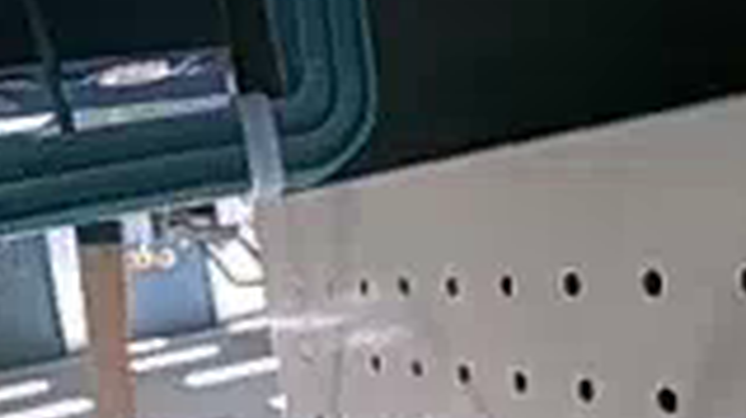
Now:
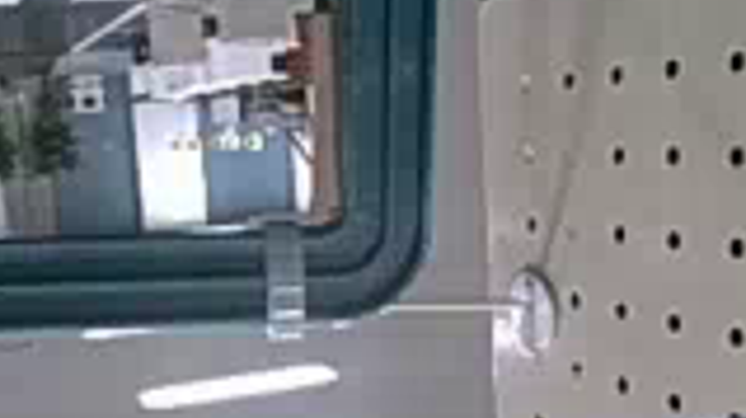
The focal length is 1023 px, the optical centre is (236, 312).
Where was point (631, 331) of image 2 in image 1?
out of view
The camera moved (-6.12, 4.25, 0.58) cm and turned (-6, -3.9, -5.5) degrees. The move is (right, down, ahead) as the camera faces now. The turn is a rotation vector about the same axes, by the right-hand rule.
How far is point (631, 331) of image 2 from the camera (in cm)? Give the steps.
Match in image 1: out of view, so can't triangulate
Depth by eye ≈ 37.5 cm
